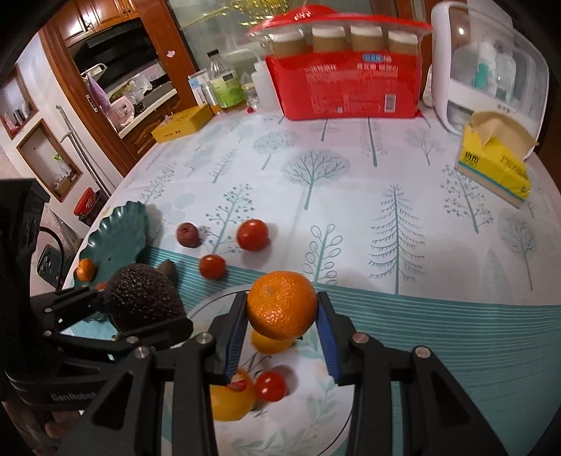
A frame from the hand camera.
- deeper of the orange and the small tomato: The small tomato.
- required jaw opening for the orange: 3.5 cm.
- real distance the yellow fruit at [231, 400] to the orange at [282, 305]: 9.5 cm.
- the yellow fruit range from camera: 12.0 cm.
